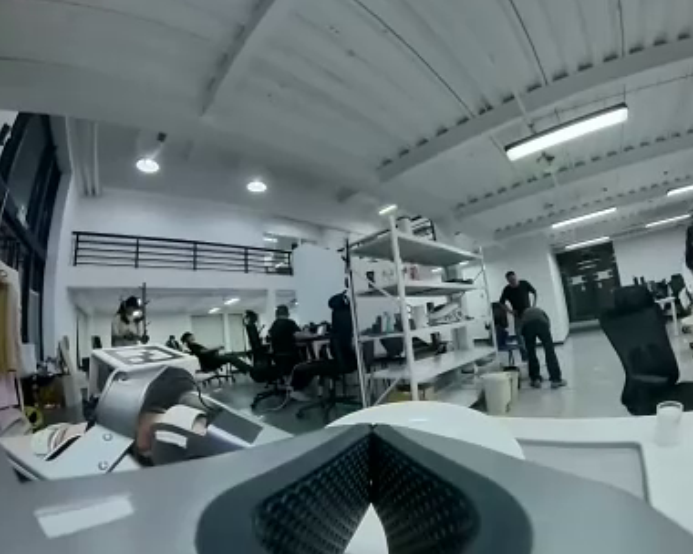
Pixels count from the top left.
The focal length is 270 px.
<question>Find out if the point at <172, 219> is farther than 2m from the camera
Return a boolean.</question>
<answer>True</answer>
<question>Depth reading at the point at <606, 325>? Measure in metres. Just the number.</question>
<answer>0.95</answer>
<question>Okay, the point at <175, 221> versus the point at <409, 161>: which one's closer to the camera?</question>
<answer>point at <409, 161></answer>
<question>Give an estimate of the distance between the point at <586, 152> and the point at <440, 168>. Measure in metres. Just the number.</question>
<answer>1.51</answer>
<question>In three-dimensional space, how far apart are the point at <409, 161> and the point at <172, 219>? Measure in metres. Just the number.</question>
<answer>5.11</answer>
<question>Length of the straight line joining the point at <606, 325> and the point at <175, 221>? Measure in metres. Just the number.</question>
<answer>6.56</answer>
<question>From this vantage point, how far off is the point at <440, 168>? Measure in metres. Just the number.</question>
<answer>2.50</answer>
